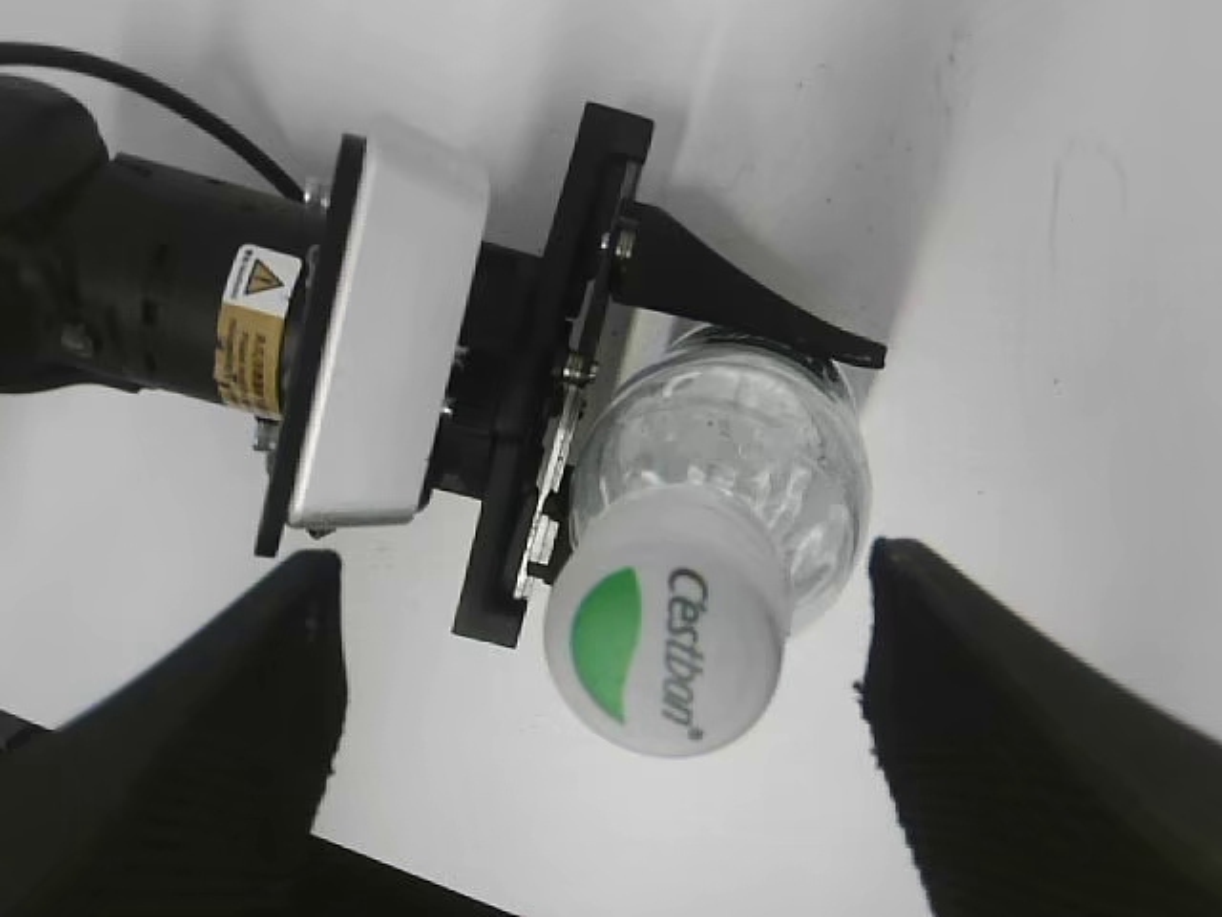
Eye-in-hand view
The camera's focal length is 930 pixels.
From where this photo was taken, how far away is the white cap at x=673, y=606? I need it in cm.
Approximately 12.4 cm.
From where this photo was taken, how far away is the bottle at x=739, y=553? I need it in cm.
Approximately 12.4 cm.
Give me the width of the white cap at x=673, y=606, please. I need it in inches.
1.3 in or so.
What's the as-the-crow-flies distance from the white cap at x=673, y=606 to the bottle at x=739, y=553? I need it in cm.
Around 1.1 cm.
